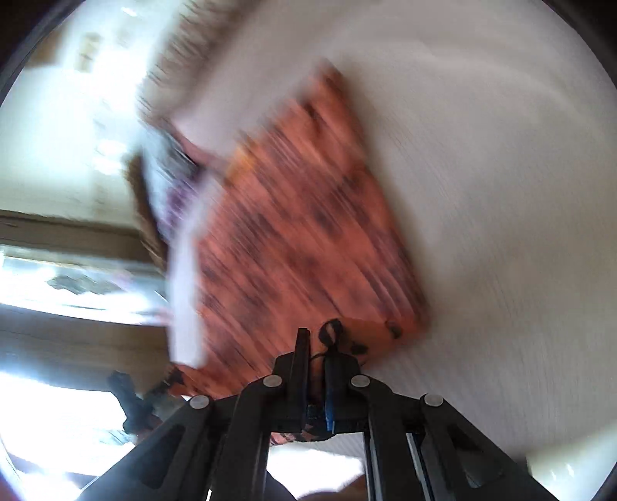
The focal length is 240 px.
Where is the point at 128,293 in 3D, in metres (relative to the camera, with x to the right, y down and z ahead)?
(-1.149, 0.164, 1.170)

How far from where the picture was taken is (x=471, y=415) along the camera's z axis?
0.413 feet

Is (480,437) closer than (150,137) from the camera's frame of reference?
Yes

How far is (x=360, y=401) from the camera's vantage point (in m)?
0.071

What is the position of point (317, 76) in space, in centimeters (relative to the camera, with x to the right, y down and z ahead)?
(0.9, -27.7, 26.5)

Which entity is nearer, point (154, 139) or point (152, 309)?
point (154, 139)

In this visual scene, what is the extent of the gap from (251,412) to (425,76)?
0.817 feet

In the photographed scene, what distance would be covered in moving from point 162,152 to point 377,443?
929 mm

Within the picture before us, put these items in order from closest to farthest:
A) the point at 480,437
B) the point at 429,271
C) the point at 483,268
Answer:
the point at 480,437
the point at 483,268
the point at 429,271

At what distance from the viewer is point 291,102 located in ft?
1.025

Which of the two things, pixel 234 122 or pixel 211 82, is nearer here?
pixel 211 82

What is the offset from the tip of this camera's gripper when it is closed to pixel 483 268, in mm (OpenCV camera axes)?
(121, -35, 9)

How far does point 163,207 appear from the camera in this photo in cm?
80.8

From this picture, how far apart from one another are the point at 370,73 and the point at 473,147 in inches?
6.15

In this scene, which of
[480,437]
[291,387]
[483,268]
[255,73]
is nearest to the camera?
[480,437]

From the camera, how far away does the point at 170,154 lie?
66.6 cm

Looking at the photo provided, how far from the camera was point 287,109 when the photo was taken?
319 millimetres

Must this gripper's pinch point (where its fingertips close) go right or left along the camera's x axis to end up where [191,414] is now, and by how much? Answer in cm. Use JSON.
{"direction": "left", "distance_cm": 3.8}

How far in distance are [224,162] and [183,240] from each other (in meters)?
0.315

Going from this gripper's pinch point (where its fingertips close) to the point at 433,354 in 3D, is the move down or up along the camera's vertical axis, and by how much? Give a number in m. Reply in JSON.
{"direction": "down", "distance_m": 0.033}

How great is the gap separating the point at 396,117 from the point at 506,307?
0.558 ft

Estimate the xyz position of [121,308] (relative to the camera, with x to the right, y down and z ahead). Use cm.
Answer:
(-115.4, 25.5, 109.6)

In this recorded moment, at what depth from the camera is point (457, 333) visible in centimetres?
15.1

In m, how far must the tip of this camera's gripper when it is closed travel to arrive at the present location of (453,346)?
0.112

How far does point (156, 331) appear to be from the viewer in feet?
3.855

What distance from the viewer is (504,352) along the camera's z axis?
0.119 meters

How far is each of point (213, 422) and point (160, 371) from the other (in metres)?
1.454
